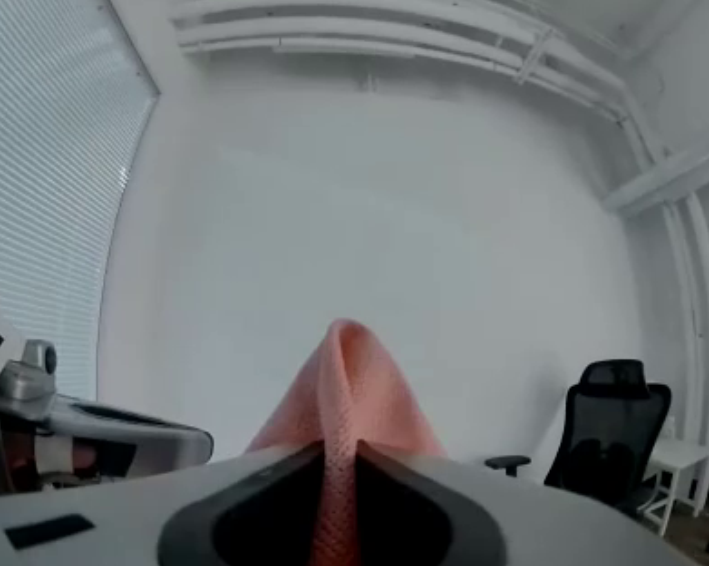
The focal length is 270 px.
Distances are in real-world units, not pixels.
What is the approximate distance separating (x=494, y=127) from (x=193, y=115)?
185.9cm

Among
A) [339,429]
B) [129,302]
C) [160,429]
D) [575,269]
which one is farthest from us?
[575,269]

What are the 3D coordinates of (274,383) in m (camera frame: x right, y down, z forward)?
(-0.339, 0.425, 1.081)

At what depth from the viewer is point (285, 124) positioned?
1.41 metres

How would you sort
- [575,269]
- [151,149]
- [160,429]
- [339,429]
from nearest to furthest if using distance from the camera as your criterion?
[339,429] → [160,429] → [151,149] → [575,269]

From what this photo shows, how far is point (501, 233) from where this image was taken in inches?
53.31

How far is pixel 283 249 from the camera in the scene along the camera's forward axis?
1229 mm

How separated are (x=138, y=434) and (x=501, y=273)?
1.47 metres

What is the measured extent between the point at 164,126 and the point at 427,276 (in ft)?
5.03

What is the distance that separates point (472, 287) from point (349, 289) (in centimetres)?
59.5

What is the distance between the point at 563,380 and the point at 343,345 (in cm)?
160.4

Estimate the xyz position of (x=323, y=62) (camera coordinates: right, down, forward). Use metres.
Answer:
(-0.195, -1.495, 1.592)

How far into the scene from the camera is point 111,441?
96 mm

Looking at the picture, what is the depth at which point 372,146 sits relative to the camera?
1.41 meters

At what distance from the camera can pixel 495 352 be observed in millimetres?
1196

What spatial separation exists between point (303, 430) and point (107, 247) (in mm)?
1222

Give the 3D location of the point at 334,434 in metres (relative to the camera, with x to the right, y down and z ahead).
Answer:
(-0.007, 0.057, 0.094)

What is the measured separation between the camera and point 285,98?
1.47 meters

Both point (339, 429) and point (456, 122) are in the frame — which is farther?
point (456, 122)

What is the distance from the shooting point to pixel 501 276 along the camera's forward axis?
1294mm

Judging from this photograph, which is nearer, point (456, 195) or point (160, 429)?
point (160, 429)

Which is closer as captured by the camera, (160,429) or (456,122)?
(160,429)

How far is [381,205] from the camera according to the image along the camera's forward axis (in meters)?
1.32
